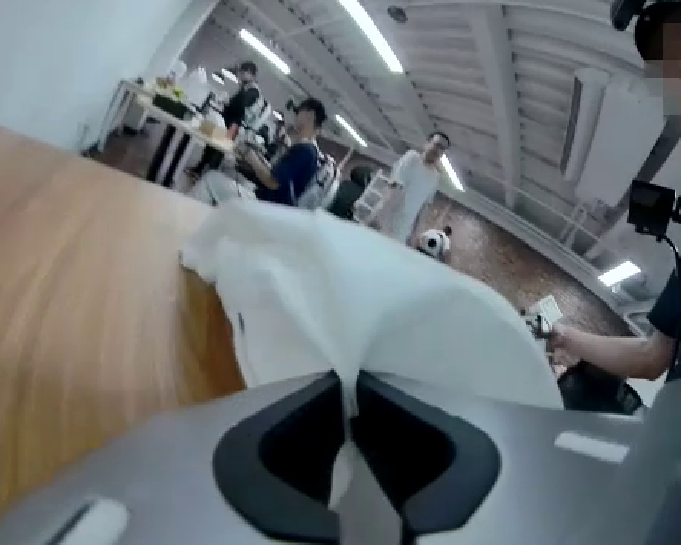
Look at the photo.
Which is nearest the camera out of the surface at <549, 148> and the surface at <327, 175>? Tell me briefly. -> I'd say the surface at <327, 175>.
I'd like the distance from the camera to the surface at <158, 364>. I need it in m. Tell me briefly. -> 0.14 meters.
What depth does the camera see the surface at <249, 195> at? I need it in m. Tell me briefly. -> It's roughly 1.51 meters from the lens.
